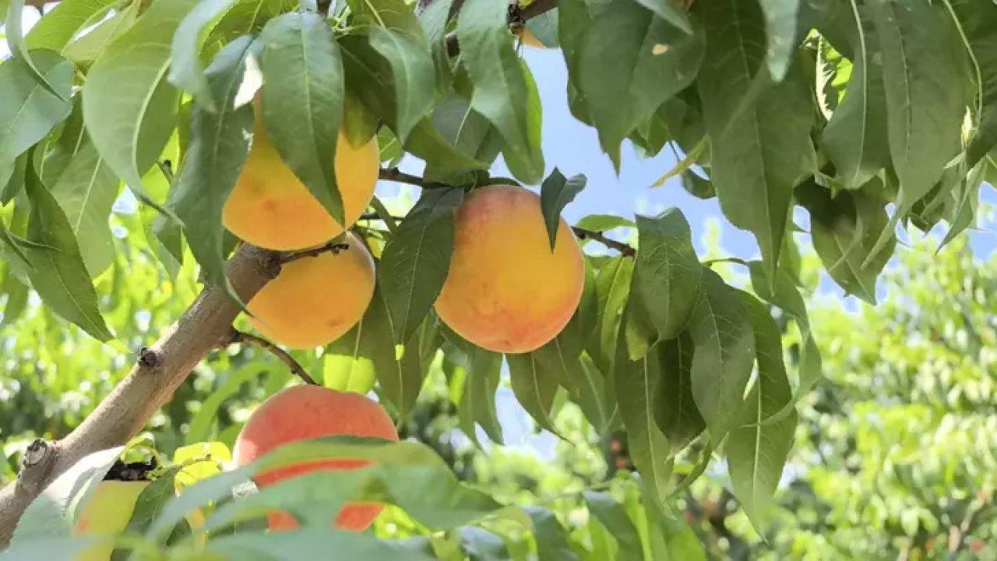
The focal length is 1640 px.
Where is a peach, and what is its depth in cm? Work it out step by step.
Location: (306, 425)
Edge pixels: (246, 423), (396, 439)
Span in the image = sqrt((396 - 246)^2 + (439 - 423)^2) = 151 px
Actual span: about 7.7 cm
Distance = focal length * actual span / span in the image = 1640 * 7.7 / 151 = 83.6 cm
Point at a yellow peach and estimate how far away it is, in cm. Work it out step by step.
Location: (509, 273)
Edge pixels: (502, 185), (516, 351)
Span in the image = sqrt((516 - 502)^2 + (351 - 185)^2) = 167 px
Actual span: about 8.0 cm
Distance = focal length * actual span / span in the image = 1640 * 8.0 / 167 = 78.6 cm
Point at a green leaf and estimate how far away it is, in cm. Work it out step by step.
Location: (214, 162)
Edge pixels: (206, 280), (232, 42)
Span in the image = sqrt((232 - 206)^2 + (280 - 42)^2) = 239 px
Actual span: about 9.1 cm
Distance = focal length * actual span / span in the image = 1640 * 9.1 / 239 = 62.4 cm
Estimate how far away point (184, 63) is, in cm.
58.6
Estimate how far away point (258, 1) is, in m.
0.688
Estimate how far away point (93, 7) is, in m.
0.784
